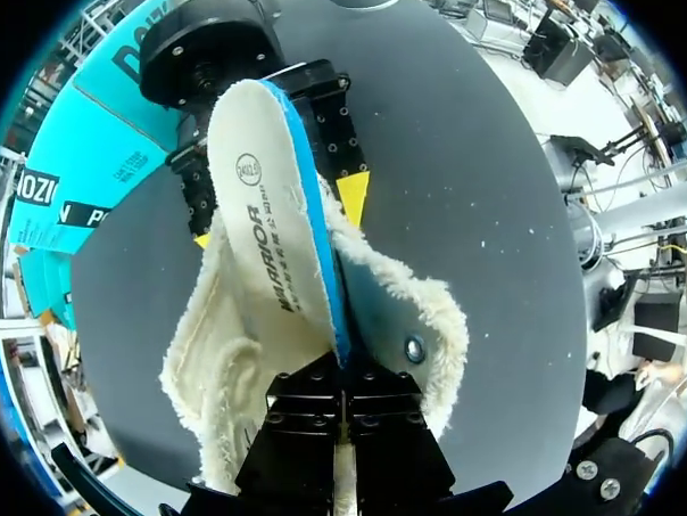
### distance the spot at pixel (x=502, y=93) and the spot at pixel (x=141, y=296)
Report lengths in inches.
16.7

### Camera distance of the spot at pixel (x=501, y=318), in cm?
14.5

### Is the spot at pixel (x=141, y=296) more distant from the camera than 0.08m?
yes

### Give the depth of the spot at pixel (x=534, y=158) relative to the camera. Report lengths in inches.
6.2

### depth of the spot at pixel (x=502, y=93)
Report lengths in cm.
16.8

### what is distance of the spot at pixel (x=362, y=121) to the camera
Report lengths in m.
0.171

